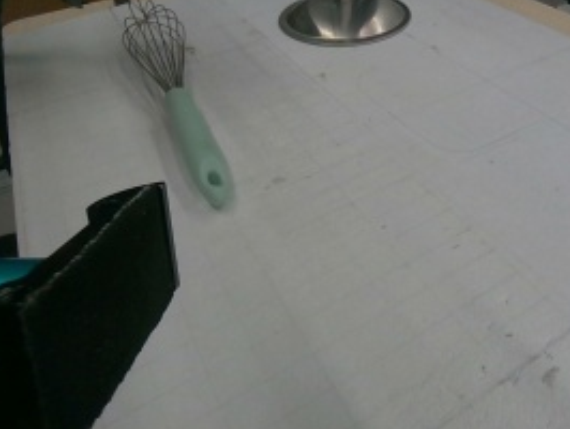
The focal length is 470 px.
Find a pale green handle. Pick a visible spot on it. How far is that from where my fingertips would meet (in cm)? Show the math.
Where the fingertips would meet: at (381, 206), depth ≈ 11.2 cm
Pale green handle: at (202, 153), depth ≈ 31.2 cm
Forward = object depth − fingertip depth = 31.2 − 11.2 = 20.0 cm
Right of the fingertips ≈ -10.4 cm
Down from the fingertips ≈ -2.4 cm
Distance = √(forward² + right² + down²) = √(20.0² + (-10.4)² + (-2.4)²) = 22.7 cm
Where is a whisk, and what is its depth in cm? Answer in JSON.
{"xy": [153, 37], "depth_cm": 50.7}
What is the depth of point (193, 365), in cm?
22.4
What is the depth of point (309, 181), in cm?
31.9
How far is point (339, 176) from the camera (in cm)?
32.2
